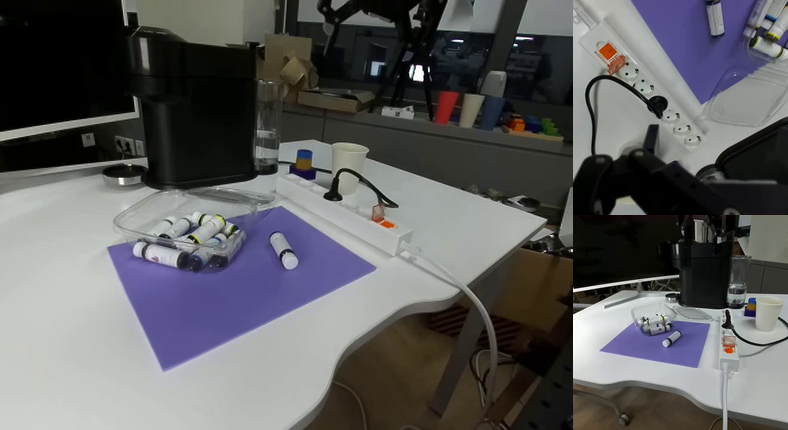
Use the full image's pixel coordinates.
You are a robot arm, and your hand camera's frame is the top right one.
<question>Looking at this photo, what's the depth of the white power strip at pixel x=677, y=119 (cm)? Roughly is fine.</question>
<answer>45</answer>
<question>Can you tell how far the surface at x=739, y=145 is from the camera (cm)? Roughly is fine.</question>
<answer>57</answer>
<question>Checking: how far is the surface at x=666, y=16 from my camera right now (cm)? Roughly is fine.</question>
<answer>38</answer>
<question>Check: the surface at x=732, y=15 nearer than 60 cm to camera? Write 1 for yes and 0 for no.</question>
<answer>1</answer>
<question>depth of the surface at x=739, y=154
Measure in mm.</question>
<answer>565</answer>
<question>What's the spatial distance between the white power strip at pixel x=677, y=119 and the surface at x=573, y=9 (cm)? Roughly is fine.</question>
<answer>26</answer>
